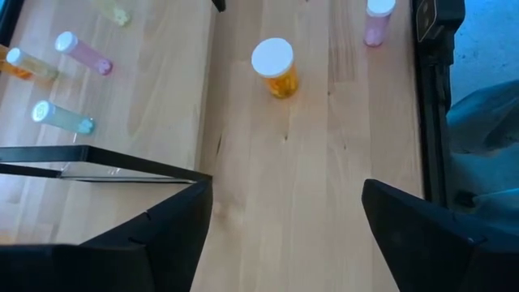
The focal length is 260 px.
If the gripper slid straight sideways into the pink bottle at pixel (69, 45), which side of the pink bottle at pixel (69, 45), as the camera sees it, would not take the hit, left or right?
left
Suppose the pink bottle at pixel (69, 45) moved straight down the image without any sideways drift. Would it end up in the right half of the frame?
no
